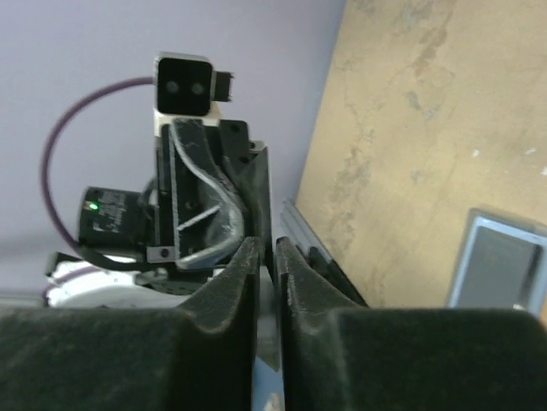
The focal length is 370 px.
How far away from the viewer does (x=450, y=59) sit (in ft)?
1.267

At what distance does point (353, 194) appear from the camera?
554mm

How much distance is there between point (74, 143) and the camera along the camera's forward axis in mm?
672

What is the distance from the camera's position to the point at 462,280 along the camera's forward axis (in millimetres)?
322

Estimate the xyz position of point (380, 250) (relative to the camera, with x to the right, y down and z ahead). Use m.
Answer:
(0.137, 0.057, 0.472)

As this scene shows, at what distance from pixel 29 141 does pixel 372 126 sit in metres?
0.594

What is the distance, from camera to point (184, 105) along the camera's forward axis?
0.279 m

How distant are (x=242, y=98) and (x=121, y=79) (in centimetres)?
22.0

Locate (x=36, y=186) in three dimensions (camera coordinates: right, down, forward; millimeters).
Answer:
(-449, -37, 689)

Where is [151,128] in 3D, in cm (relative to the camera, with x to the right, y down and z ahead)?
(-23.0, -14.4, 69.1)

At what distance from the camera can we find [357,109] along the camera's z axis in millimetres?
572

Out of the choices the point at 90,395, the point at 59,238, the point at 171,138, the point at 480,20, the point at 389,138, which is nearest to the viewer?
the point at 90,395

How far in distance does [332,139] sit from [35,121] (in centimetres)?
52.7

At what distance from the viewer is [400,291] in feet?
1.391

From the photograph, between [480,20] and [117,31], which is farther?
[117,31]

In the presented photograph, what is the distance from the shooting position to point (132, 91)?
65.9 cm

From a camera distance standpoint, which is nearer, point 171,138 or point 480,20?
point 171,138

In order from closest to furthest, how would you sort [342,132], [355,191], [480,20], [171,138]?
1. [171,138]
2. [480,20]
3. [355,191]
4. [342,132]

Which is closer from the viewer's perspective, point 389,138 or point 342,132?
point 389,138

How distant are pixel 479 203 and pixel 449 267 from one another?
6.9 centimetres

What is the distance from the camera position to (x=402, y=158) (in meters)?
0.449

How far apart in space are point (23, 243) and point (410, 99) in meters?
0.751

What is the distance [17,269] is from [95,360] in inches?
34.89
